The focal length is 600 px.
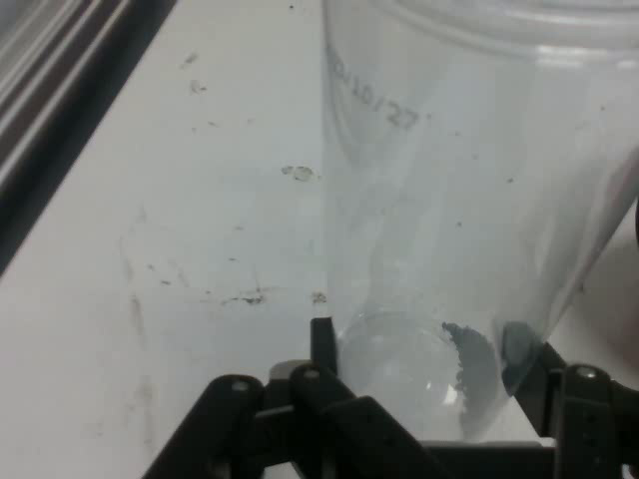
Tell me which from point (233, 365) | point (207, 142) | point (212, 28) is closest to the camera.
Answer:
point (233, 365)

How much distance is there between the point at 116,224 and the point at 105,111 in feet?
0.40

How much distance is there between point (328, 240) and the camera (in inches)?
13.87

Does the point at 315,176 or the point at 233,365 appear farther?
the point at 315,176

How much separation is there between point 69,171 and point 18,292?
0.10 m

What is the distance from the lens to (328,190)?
1.236 feet

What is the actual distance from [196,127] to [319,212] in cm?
12.4

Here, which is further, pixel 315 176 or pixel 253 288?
pixel 315 176

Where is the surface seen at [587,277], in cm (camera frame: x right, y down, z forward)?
(14.0, 2.1, 32.0)

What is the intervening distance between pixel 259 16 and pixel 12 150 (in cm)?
22.8

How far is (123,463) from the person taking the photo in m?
0.28

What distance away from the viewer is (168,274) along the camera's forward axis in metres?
0.35

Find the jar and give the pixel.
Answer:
(469, 190)

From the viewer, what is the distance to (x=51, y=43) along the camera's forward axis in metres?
0.57

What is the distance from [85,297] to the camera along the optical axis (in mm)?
346

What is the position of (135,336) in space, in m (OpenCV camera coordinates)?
(-0.099, 0.053, 0.326)

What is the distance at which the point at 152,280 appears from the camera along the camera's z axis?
34.8 cm

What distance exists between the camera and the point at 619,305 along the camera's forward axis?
1.010 ft
